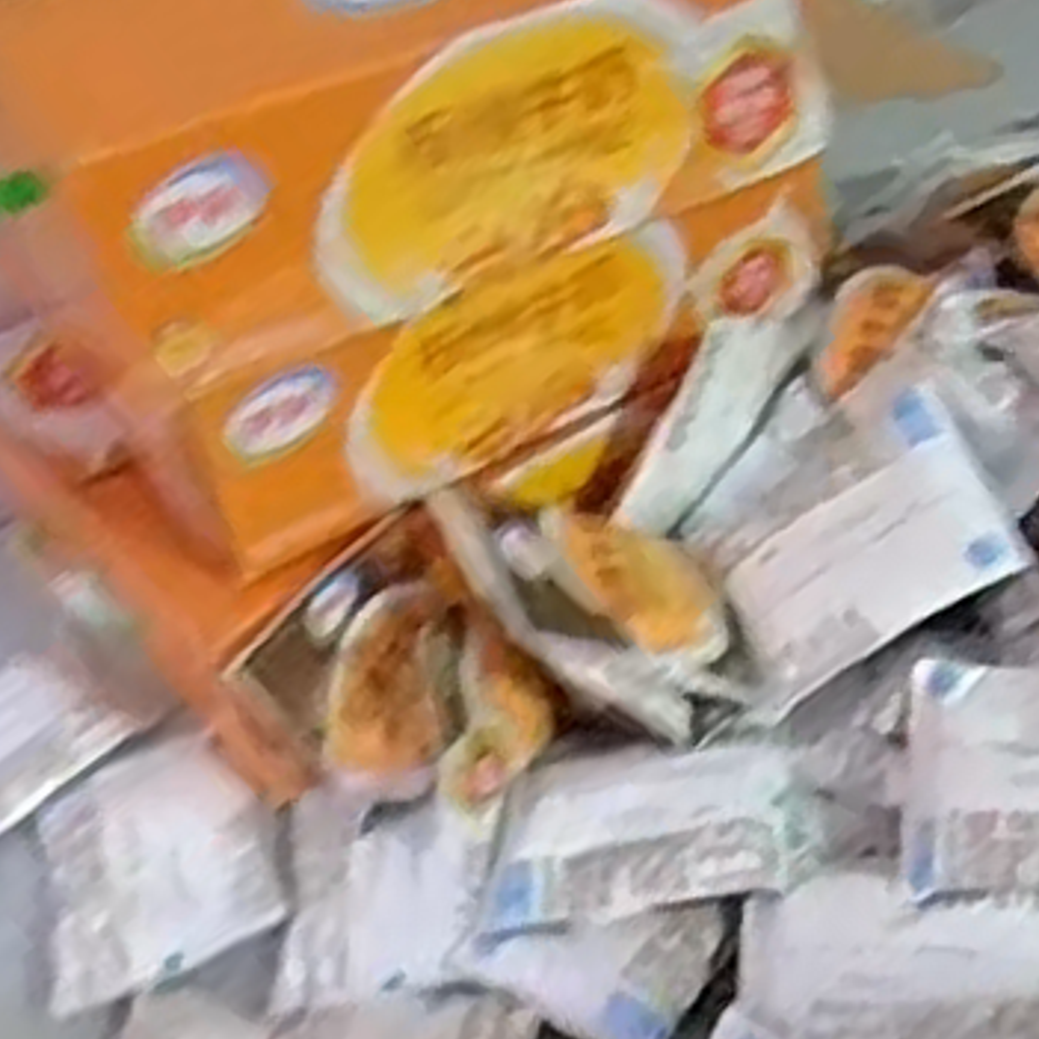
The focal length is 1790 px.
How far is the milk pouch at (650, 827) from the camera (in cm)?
75.3
